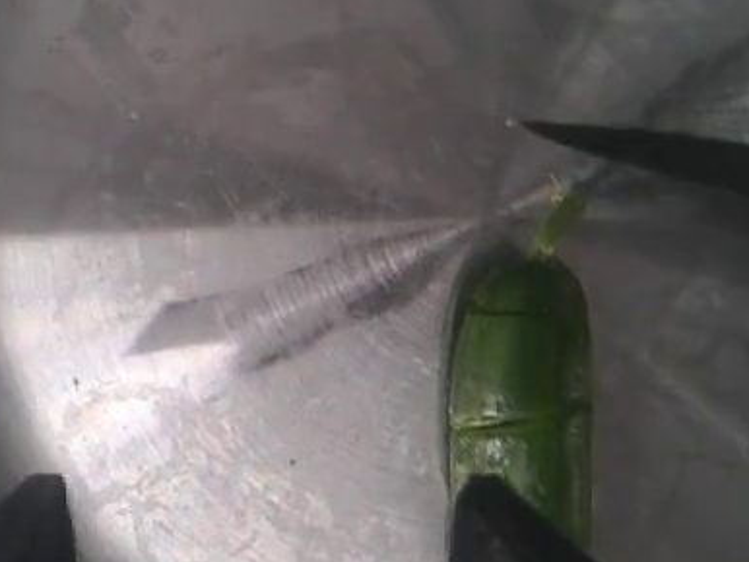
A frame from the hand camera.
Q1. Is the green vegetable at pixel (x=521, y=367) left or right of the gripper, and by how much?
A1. Right by 5.0 centimeters.

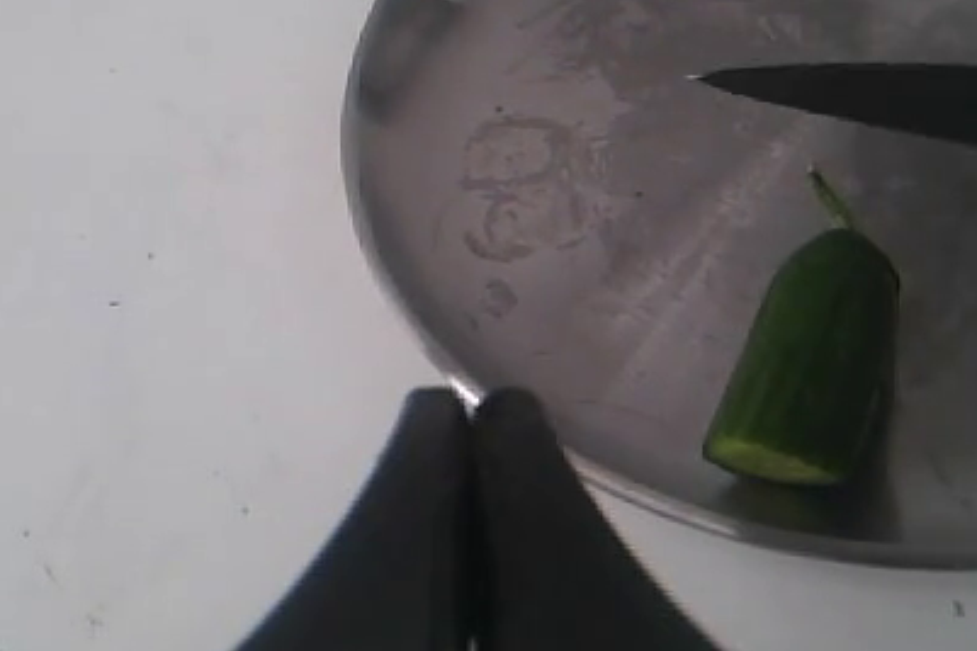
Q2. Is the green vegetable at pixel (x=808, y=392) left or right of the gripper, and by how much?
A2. Right by 6.0 centimeters.

